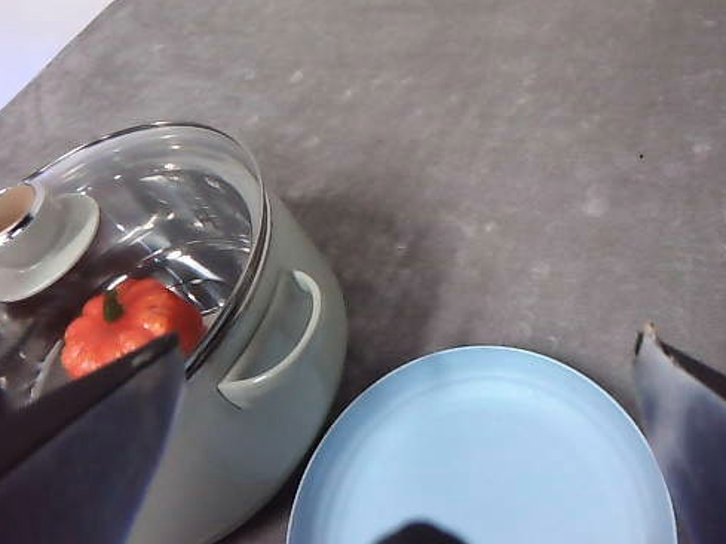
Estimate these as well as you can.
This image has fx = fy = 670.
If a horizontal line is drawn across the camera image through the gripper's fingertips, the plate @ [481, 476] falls below it.
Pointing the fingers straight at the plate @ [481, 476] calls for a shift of 4.1cm right and 19.9cm down.
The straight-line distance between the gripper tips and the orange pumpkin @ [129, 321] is 30.2cm.
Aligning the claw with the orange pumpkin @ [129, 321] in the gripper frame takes 16.1cm left and 12.2cm down.
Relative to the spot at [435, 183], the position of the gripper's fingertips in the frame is lower.
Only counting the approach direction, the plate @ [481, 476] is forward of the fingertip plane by 18.5cm.
